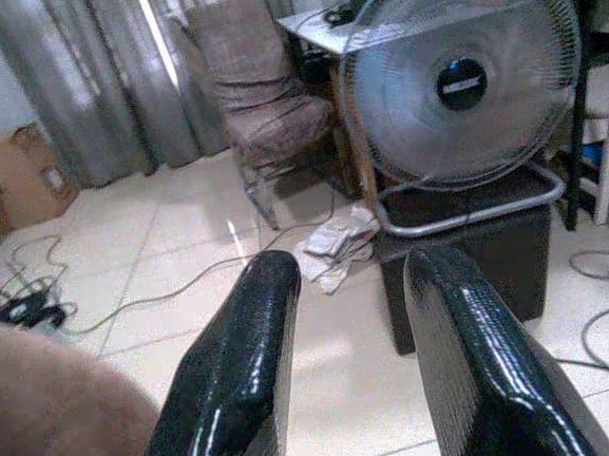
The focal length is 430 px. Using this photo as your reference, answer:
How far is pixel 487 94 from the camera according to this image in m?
0.83

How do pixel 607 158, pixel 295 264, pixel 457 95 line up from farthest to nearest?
pixel 607 158 > pixel 457 95 > pixel 295 264

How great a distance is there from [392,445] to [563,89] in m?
0.81

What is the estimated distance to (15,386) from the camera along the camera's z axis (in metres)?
0.46

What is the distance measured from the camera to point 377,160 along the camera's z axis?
96.2 cm

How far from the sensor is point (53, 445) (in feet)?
1.52

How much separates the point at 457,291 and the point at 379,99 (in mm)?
860

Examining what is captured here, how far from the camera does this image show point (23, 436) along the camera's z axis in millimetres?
457

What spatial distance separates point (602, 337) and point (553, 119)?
1.683 feet

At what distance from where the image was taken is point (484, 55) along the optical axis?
2.719 feet

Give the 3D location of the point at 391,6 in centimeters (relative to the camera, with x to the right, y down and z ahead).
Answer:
(17.3, -44.2, 85.5)

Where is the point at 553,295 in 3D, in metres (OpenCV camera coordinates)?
(0.650, 0.175, 1.103)

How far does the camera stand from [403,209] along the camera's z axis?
100.7 centimetres

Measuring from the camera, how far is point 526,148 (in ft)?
2.96

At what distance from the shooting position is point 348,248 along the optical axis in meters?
1.38

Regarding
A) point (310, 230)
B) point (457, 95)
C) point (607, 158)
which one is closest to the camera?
point (457, 95)

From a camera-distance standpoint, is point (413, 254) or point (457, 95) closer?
point (413, 254)

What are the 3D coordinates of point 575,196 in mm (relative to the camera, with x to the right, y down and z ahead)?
(801, -92, 1244)

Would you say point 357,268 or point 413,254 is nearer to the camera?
point 413,254

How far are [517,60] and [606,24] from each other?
0.43 m

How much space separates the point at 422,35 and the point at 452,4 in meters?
0.09

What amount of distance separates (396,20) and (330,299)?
0.78 m

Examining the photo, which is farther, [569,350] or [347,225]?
[347,225]
